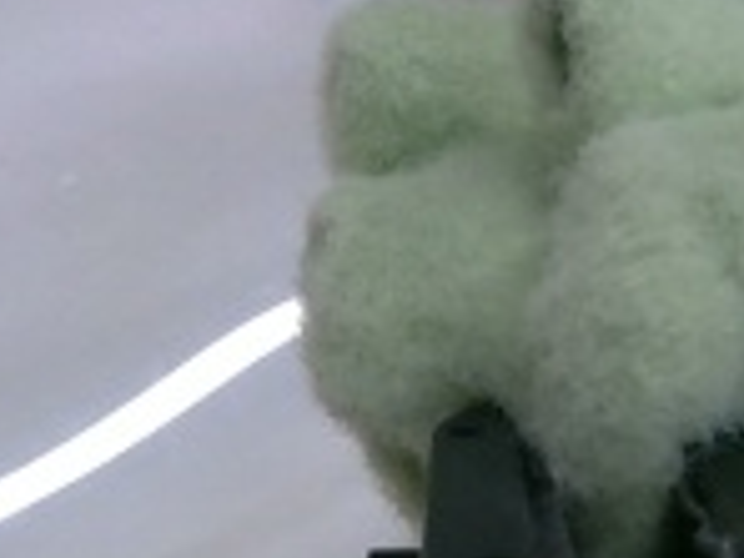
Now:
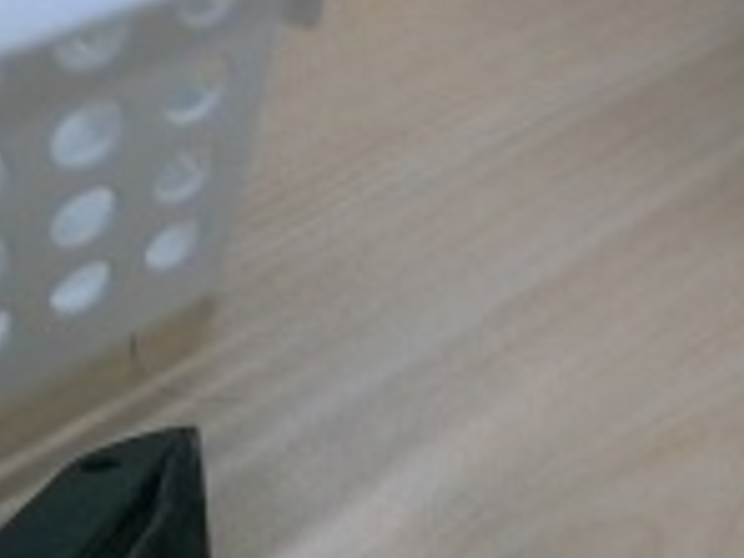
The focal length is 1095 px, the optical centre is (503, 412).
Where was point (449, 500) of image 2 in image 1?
out of view
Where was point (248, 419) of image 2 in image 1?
out of view
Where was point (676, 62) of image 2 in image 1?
out of view
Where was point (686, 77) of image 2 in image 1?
out of view
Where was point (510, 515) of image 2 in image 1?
out of view
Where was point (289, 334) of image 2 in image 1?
out of view
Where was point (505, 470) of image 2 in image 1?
out of view
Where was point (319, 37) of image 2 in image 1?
out of view
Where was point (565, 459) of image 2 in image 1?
out of view
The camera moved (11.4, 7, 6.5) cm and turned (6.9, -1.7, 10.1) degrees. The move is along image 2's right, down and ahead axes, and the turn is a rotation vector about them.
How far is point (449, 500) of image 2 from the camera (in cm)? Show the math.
Match in image 1: out of view, so can't triangulate
Estimated depth ≈ 17.5 cm
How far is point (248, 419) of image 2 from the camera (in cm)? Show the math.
Match in image 1: out of view, so can't triangulate
Estimated depth ≈ 17.1 cm
